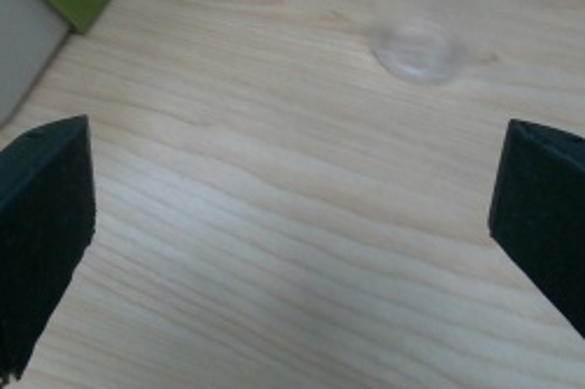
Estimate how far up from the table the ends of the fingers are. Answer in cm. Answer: 9.1 cm
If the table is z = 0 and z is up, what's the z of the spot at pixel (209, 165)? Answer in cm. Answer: 0.0 cm
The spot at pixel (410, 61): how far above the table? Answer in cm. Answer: 1.6 cm
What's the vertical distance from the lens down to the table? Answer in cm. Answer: 18.4 cm
